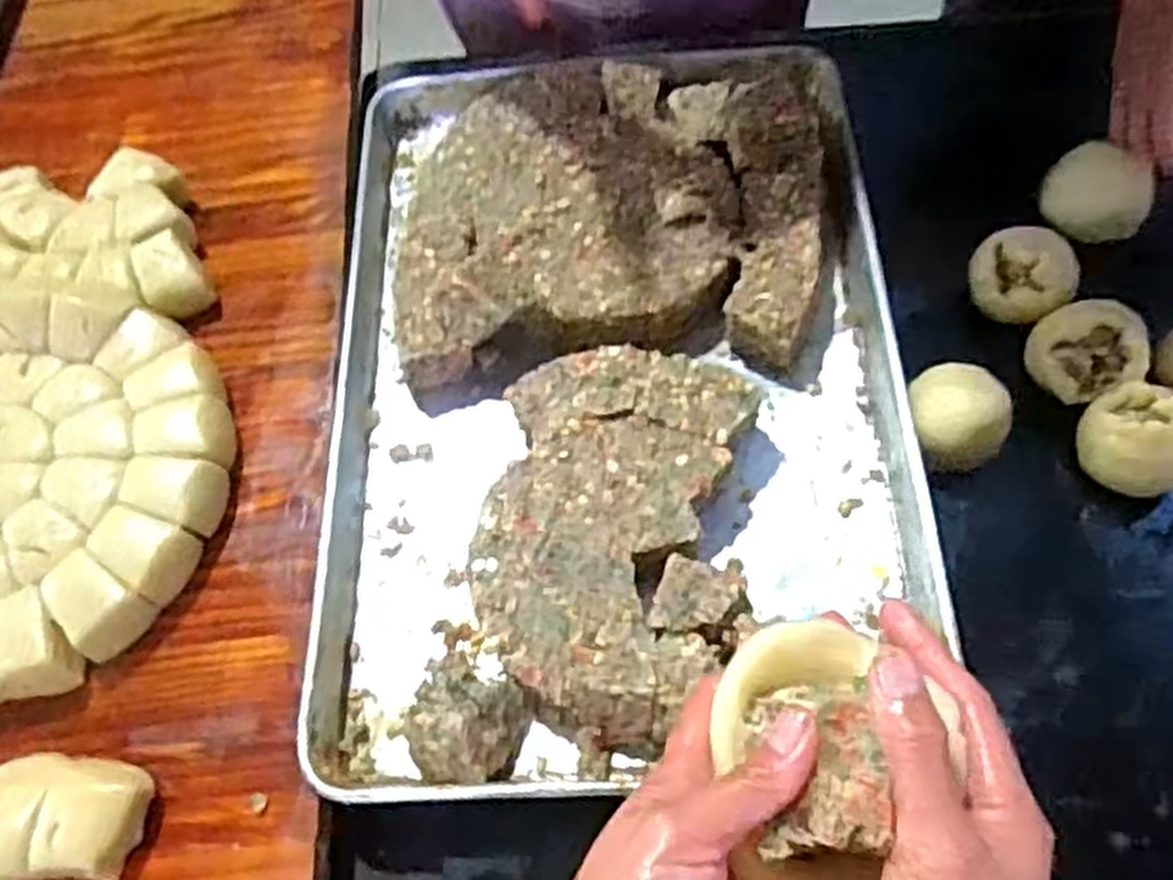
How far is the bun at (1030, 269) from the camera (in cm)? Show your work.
Edge pixels: (966, 273), (1080, 273)
Physical size ~ 8.5 cm
Size in pixels = 1080 - 966 = 114 px
Focal length ~ 970 px
Distance from the camera = focal length * physical size / size in pixels = 970 * 8.5 / 114 = 72.3 cm
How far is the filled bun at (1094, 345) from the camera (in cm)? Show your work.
Edge pixels: (1023, 352), (1151, 352)
Physical size ~ 8.9 cm
Size in pixels = 1151 - 1023 = 128 px
Distance from the camera = focal length * physical size / size in pixels = 970 * 8.9 / 128 = 67.4 cm
